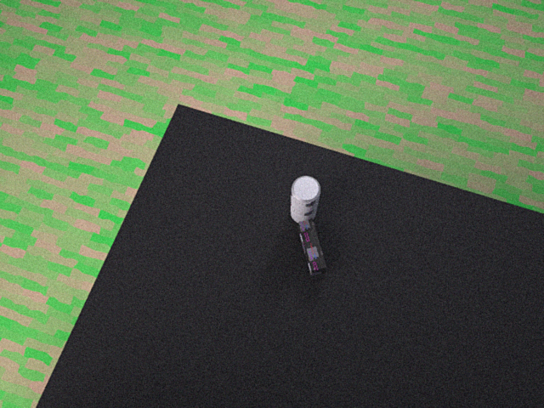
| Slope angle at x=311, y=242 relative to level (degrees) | 0 |
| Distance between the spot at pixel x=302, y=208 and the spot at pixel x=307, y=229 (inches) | 2.1 |
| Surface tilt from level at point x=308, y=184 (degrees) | 0 |
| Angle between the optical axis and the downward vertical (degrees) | 20 |
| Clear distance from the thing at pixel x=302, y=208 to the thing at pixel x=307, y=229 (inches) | 0.3 |
